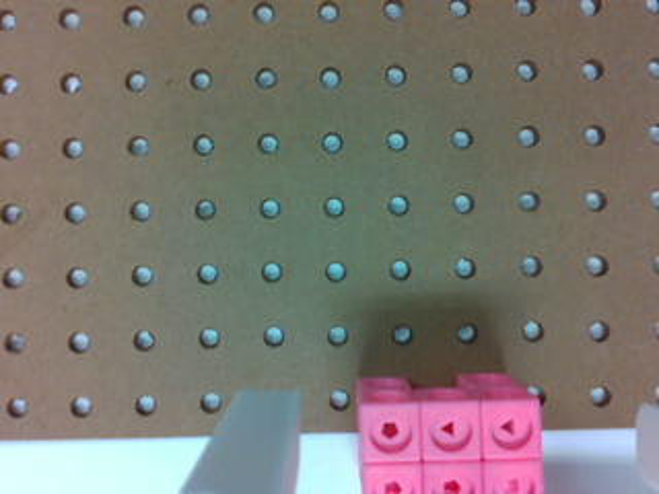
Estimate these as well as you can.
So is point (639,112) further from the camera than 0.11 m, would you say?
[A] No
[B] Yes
B

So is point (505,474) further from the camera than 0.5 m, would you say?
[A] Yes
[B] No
B

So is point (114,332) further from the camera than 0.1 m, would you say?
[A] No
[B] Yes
B

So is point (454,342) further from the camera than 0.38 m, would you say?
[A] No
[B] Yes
A

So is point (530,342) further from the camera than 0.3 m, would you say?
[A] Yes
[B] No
B

